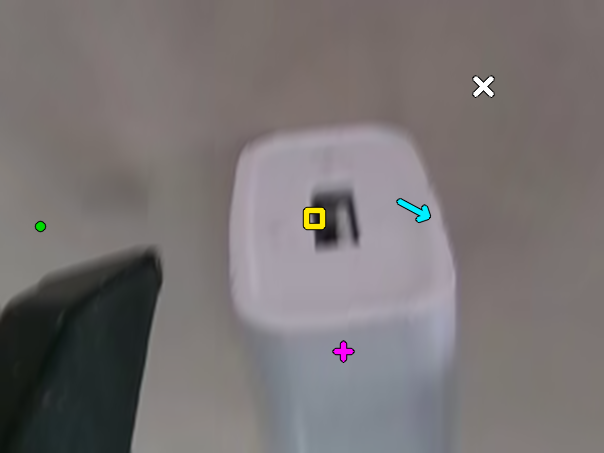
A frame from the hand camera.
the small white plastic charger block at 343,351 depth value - 8.4 centimetres.
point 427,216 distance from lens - 9.2 centimetres.
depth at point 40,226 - 11.2 centimetres.
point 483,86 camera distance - 10.3 centimetres.
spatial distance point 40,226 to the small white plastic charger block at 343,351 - 5.0 centimetres.
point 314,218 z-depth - 9.5 centimetres.
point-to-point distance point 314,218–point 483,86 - 2.8 centimetres.
